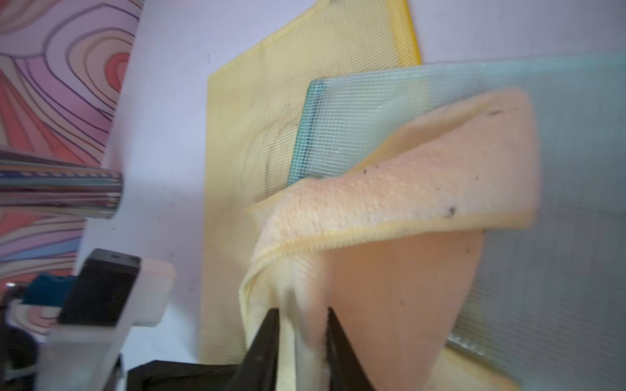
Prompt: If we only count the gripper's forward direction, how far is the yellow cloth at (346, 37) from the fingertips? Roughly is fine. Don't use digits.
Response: Seventeen centimetres

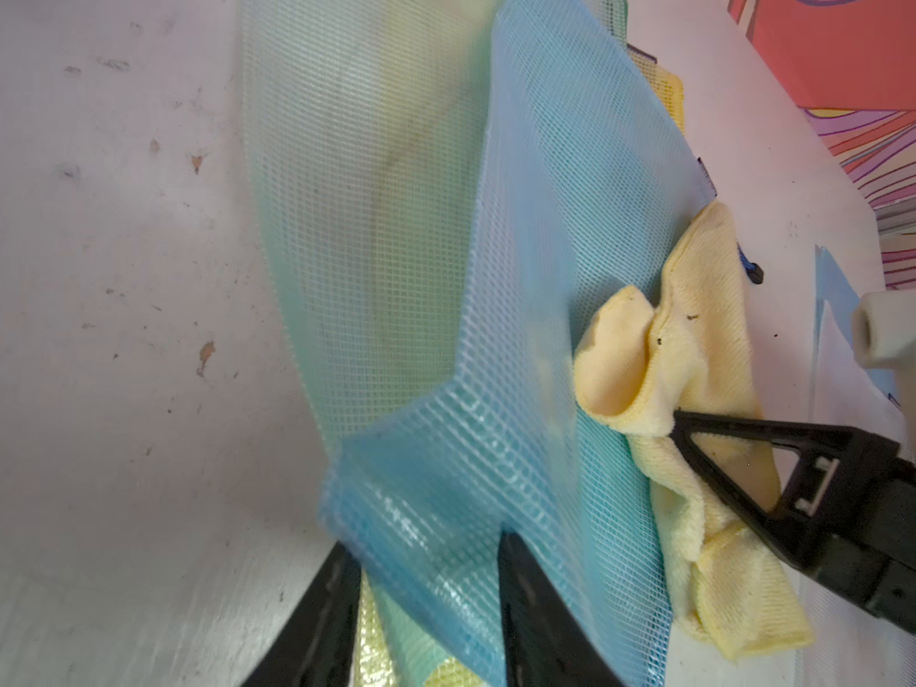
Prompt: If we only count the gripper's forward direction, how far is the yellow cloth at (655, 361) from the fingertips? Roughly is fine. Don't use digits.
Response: Ten centimetres

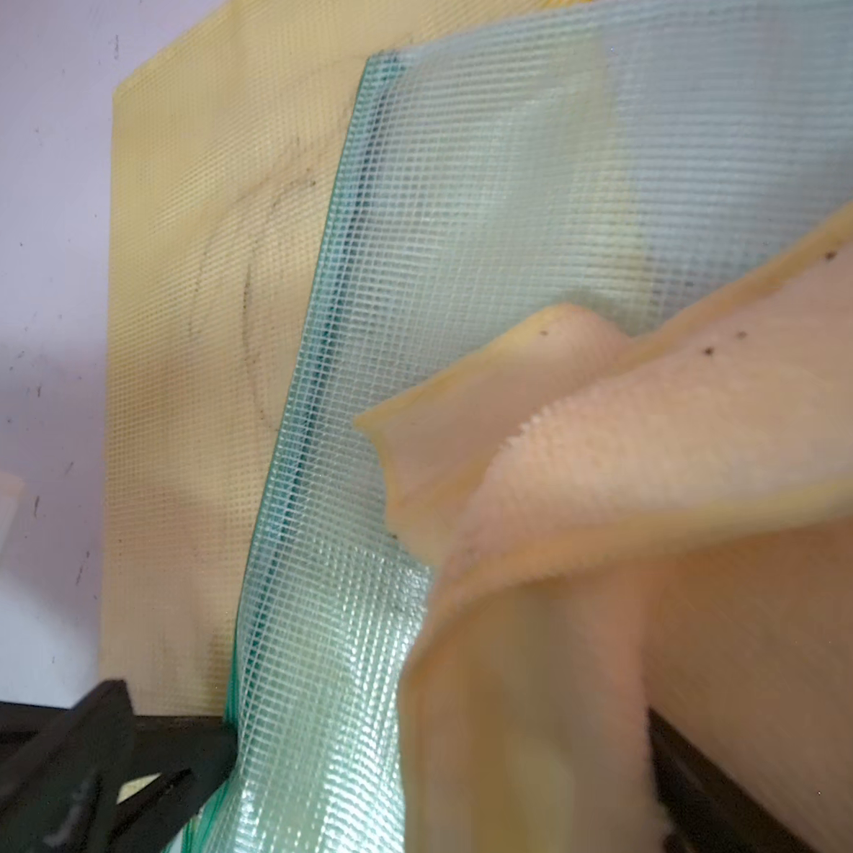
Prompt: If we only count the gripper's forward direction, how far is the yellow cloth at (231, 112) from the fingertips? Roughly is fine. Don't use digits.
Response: Twenty centimetres

